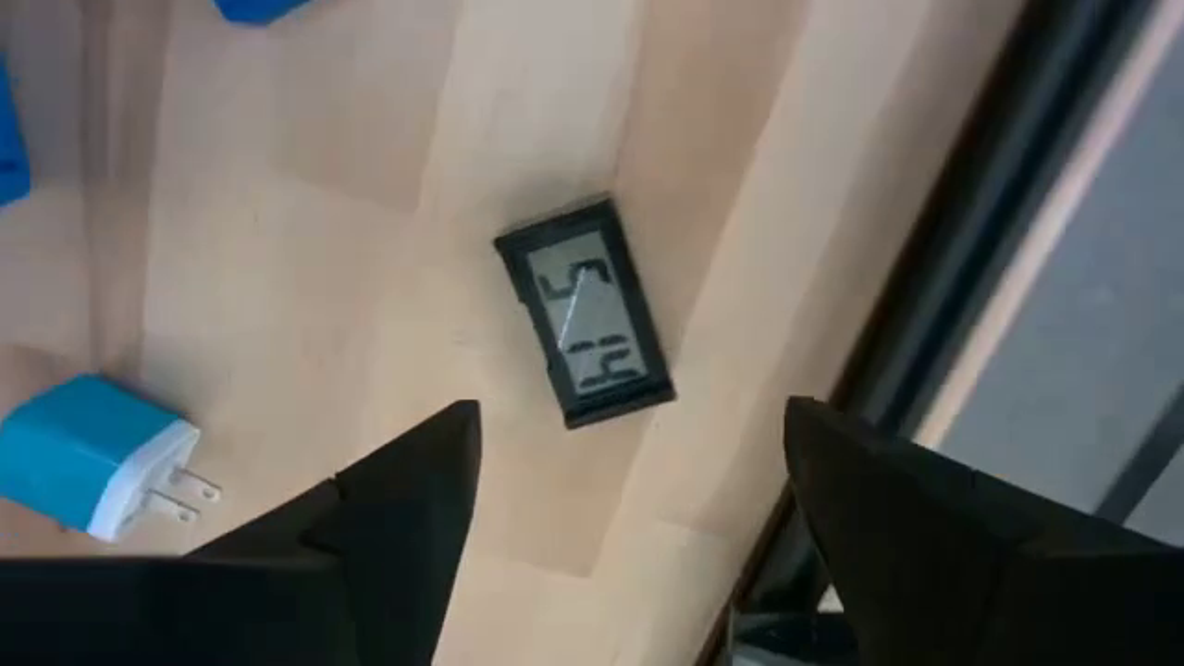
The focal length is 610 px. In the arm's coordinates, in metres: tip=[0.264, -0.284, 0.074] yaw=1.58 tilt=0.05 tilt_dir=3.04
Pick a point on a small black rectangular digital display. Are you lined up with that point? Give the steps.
Small black rectangular digital display: at (587, 313)
Spot straight below the gripper: (624, 317)
Offset right in the picture: about -0.011 m
Offset up in the picture: about 0.002 m
Picture right, in the arm's axes = (cos(yaw), sin(yaw)) = (cos(1.58), sin(1.58)) = (-0.009, 1.000)
Picture up, in the arm's axes = (-sin(yaw), cos(yaw)) = (-1.000, -0.009)
Move = offset right * picture right + offset up * picture up = -0.011 * (-0.009, 1.000) + 0.002 * (-1.000, -0.009) = (-0.002, -0.011) m
Target = tip + move = (0.264, -0.284) + (-0.002, -0.011) = (0.262, -0.295) m
Length of the move = sqrt((-0.002)^2 + (-0.011)^2) = 0.011 m
Lined up (within 0.02 m)? 0.011 < 0.02, so yes
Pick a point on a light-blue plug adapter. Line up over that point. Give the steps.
Light-blue plug adapter: at (91, 454)
Spot straight below the gripper: (624, 317)
Offset right in the picture: about -0.154 m
Offset up in the picture: about -0.036 m
Picture right, in the arm's axes = (cos(yaw), sin(yaw)) = (cos(1.58), sin(1.58)) = (-0.009, 1.000)
Picture up, in the arm's axes = (-sin(yaw), cos(yaw)) = (-1.000, -0.009)
Move = offset right * picture right + offset up * picture up = -0.154 * (-0.009, 1.000) + (-0.036) * (-1.000, -0.009) = (0.037, -0.154) m
Target = tip + move = (0.264, -0.284) + (0.037, -0.154) = (0.301, -0.438) m
Length of the move = sqrt(0.037^2 + (-0.154)^2) = 0.158 m
Lined up before moving (within 0.02 m)? 0.158 >= 0.02, so no
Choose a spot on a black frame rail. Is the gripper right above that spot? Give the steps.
Black frame rail: at (962, 261)
Spot straight below the gripper: (624, 317)
Offset right in the picture: about 0.097 m
Offset up in the picture: about 0.016 m
Picture right, in the arm's axes = (cos(yaw), sin(yaw)) = (cos(1.58), sin(1.58)) = (-0.009, 1.000)
Picture up, in the arm's axes = (-sin(yaw), cos(yaw)) = (-1.000, -0.009)
Move = offset right * picture right + offset up * picture up = 0.097 * (-0.009, 1.000) + 0.016 * (-1.000, -0.009) = (-0.017, 0.097) m
Target = tip + move = (0.264, -0.284) + (-0.017, 0.097) = (0.247, -0.187) m
Length of the move = sqrt((-0.017)^2 + 0.097^2) = 0.098 m
Lined up (within 0.02 m)? 0.098 >= 0.02, so no
